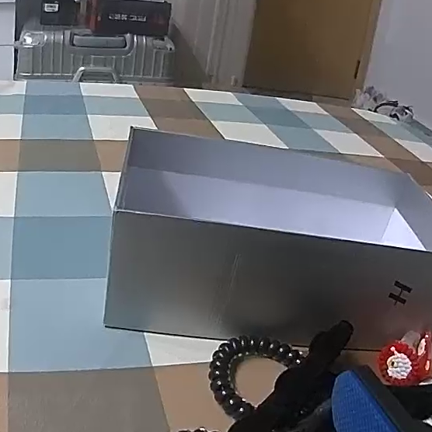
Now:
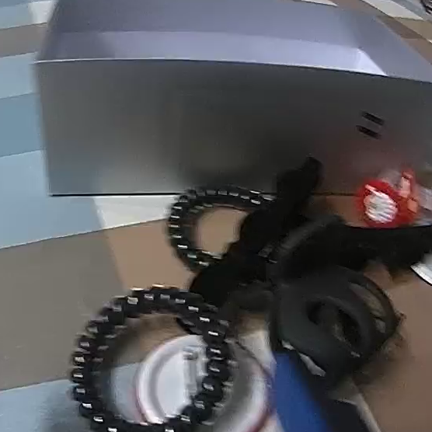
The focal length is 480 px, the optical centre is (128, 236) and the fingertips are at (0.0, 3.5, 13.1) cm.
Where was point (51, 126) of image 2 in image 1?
[117, 265]
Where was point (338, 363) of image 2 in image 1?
out of view
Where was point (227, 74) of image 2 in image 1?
[283, 243]
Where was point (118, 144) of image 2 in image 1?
[174, 289]
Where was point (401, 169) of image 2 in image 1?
[422, 331]
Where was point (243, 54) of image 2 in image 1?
[298, 222]
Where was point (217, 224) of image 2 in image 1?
[254, 371]
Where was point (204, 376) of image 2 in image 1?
out of view
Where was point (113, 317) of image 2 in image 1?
out of view
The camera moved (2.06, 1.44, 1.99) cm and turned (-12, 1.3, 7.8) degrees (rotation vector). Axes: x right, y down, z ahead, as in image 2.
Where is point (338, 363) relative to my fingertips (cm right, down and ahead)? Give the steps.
Same point in image 1: out of view, so can't triangulate
Depth by eye: about 12.2 cm
Right of the camera: about 5.9 cm
Down from the camera: about 3.6 cm
From the fingertips = (right, down, depth) - fingertips = (5.9, 3.6, 12.2) - (0.0, 3.5, 13.1) = (5.9, 0.1, -0.9) cm
Between the fingers? no
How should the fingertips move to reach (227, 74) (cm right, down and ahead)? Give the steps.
Same point in image 1: (283, 243)
Lens distortion: too large to triangulate
Depth by eye: about 16.8 cm
Right of the camera: about 3.7 cm
Down from the camera: about -6.0 cm
From the fingertips = (right, down, depth) - fingertips = (3.7, -6.0, 16.8) - (0.0, 3.5, 13.1) = (3.7, -9.5, 3.7) cm
Between the fingers? no
